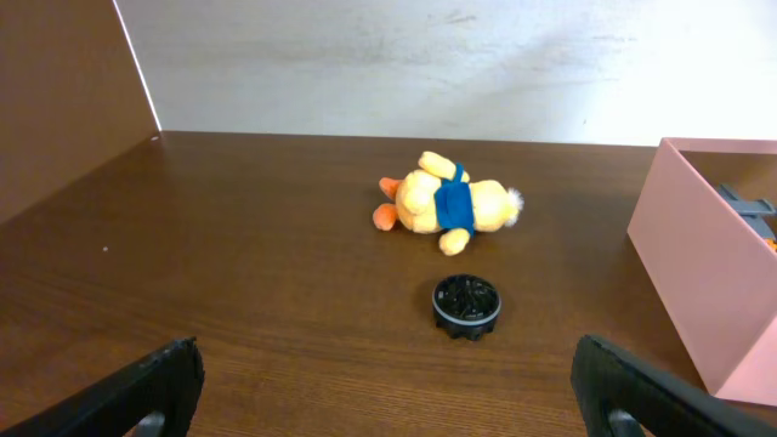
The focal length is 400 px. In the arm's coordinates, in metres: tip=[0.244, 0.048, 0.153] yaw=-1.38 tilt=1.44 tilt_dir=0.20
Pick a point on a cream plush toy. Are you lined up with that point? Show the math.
Cream plush toy: at (441, 202)
Spot straight below the gripper: below the picture
Gap right in the picture ≈ 0.043 m
Gap up in the picture ≈ 0.265 m
Picture right, in the arm's axes = (cos(yaw), sin(yaw)) = (cos(-1.38), sin(-1.38)) = (0.190, -0.982)
Picture up, in the arm's axes = (-sin(yaw), cos(yaw)) = (0.982, 0.190)
Move = gap right · picture right + gap up · picture up = 0.043 · (0.190, -0.982) + 0.265 · (0.982, 0.190) = (0.268, 0.008) m
Goal = tip + move = (0.244, 0.048) + (0.268, 0.008) = (0.512, 0.056) m
Length of the move = √(0.268² + 0.008²) = 0.268 m
Lined up (within 0.02 m)? 0.268 ≥ 0.02, so no
